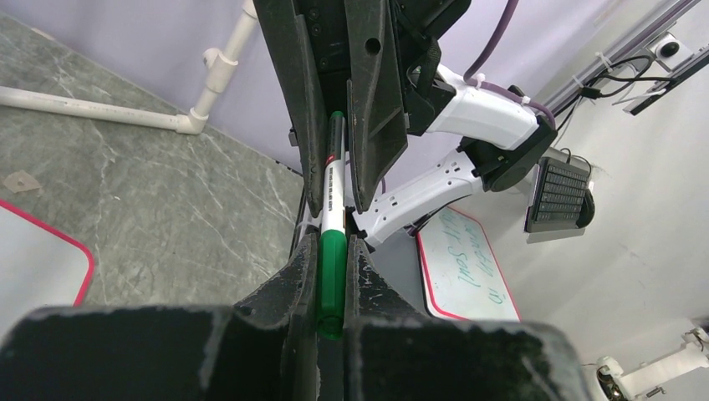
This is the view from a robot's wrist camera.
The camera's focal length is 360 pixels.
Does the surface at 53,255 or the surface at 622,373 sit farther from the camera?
The surface at 622,373, I'd say.
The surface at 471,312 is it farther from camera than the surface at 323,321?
Yes
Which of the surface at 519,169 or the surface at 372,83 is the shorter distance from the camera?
Closer: the surface at 372,83
